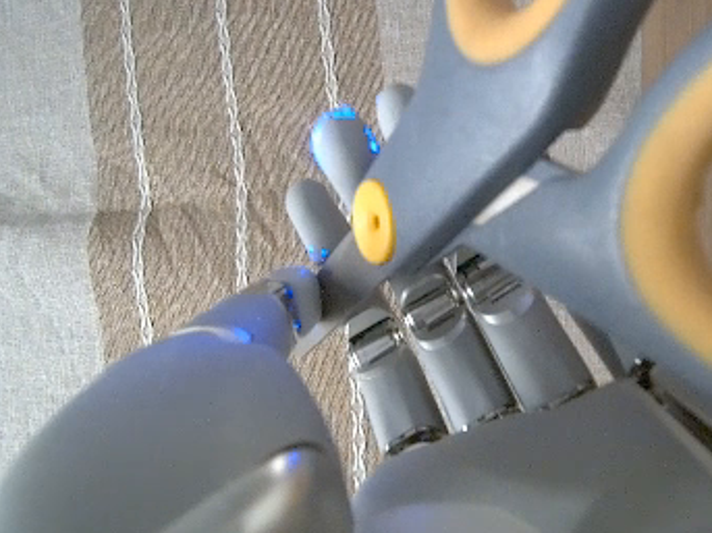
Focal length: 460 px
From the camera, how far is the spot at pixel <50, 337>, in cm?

Somewhere near 54.6 centimeters.

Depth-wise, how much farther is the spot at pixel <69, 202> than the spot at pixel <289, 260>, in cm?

It's 7.9 centimeters farther away.

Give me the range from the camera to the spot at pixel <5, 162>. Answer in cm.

Its depth is about 58.5 centimeters.

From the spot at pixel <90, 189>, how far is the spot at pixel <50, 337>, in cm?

~14.9 centimeters

